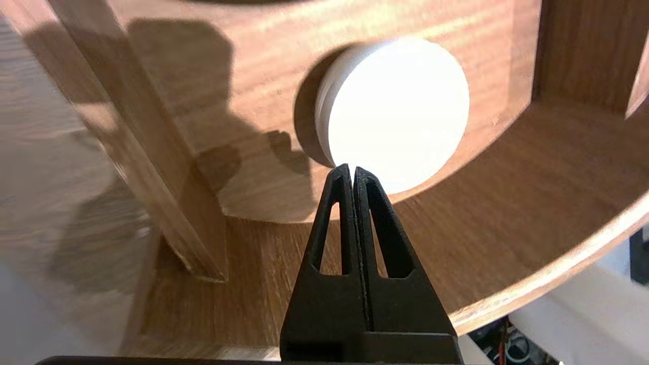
**Question:** Going by depth from the camera, is the spot at <489, 84> the nearer one relative to the spot at <542, 247>?
**Answer:** no

**Question:** What distance is the spot at <615, 323> from the camera at?
**Answer:** 7.2 inches

**Question:** In this picture, how far from the camera is the spot at <574, 19>?
**Answer:** 8.2 inches

**Question:** Distance from the spot at <303, 207> to the spot at <321, 60>?
**Answer:** 4.0 inches

**Question:** Report the depth value at the spot at <321, 60>.
**Answer:** 7.8 inches

**Question:** I need to know if the spot at <466, 239> is closer than 20 inches to the camera.
**Answer:** yes

